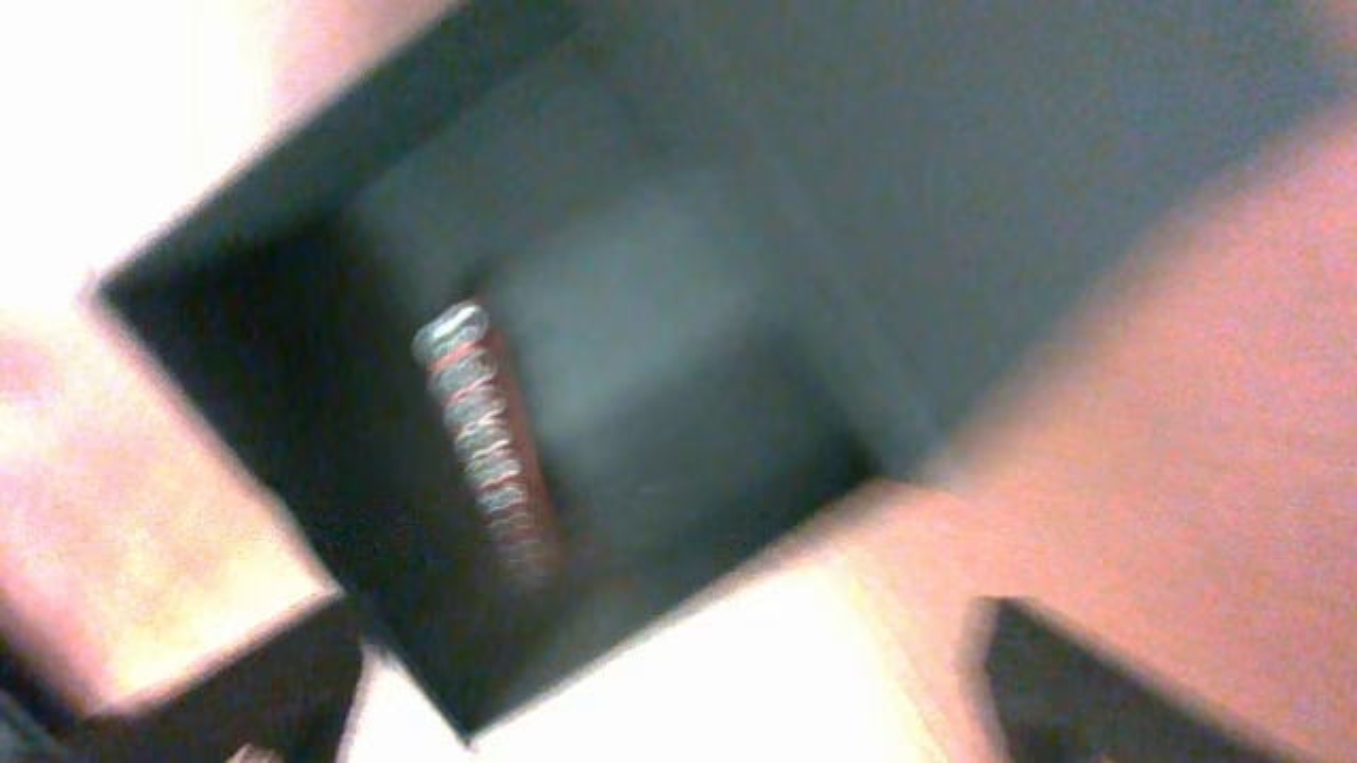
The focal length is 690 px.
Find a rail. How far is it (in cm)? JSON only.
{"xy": [492, 454], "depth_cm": 27.0}
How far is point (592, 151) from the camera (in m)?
0.267
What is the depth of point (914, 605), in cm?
30.6
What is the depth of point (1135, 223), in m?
0.263
